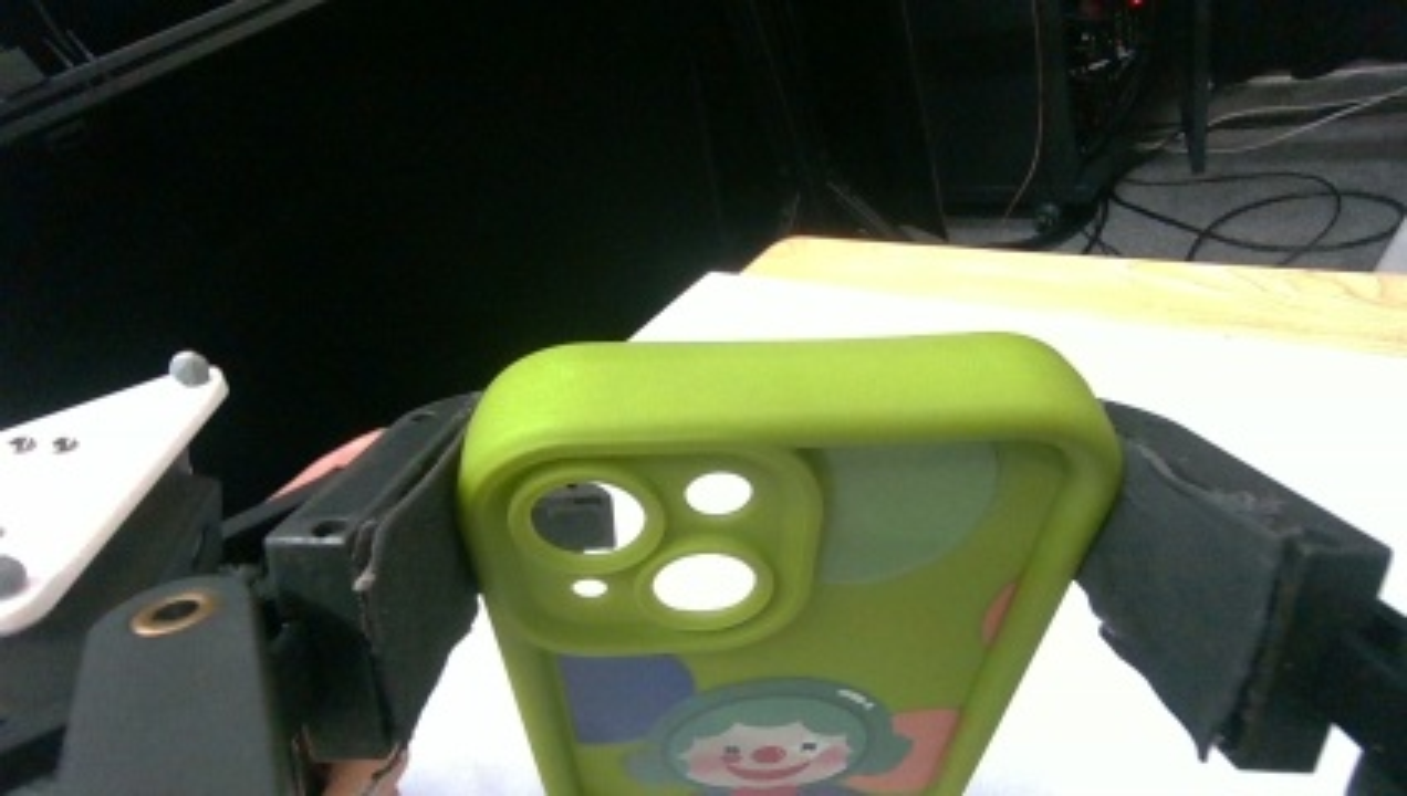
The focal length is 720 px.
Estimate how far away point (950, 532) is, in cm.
8.6
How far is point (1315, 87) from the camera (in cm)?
168.5
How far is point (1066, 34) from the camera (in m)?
1.514
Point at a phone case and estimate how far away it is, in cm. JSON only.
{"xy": [778, 522], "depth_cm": 8.3}
